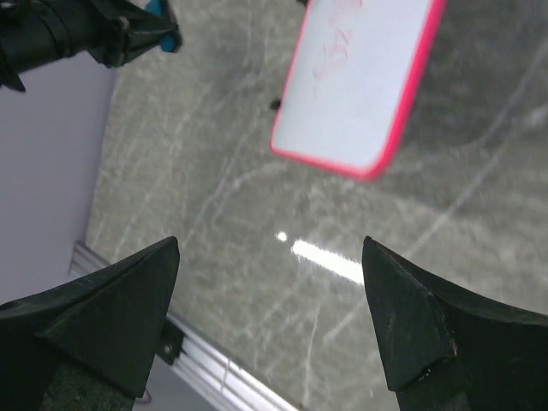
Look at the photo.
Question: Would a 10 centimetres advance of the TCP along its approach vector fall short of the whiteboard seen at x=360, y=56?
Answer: Yes.

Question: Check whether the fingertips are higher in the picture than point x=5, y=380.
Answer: Yes.

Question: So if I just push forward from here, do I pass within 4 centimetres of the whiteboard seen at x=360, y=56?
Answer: No.

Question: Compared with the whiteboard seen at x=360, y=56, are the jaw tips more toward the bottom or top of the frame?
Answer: Bottom.

